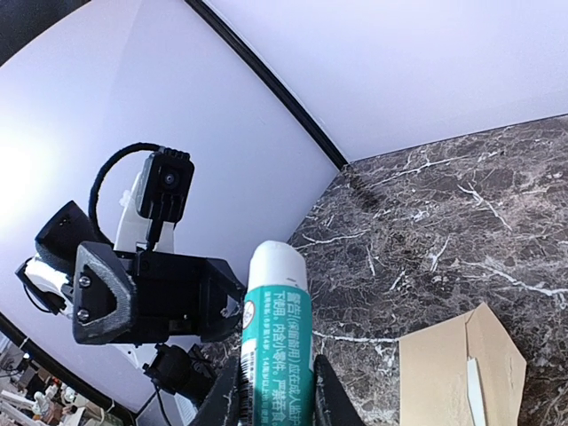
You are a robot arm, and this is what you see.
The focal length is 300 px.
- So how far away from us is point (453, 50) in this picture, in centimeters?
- 47.6 centimeters
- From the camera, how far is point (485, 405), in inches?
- 8.5 inches
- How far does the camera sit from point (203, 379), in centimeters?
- 53.8 centimeters
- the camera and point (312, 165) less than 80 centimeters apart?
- No
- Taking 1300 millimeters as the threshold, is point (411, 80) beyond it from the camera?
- No
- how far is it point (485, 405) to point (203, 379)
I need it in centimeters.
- 50.1 centimeters
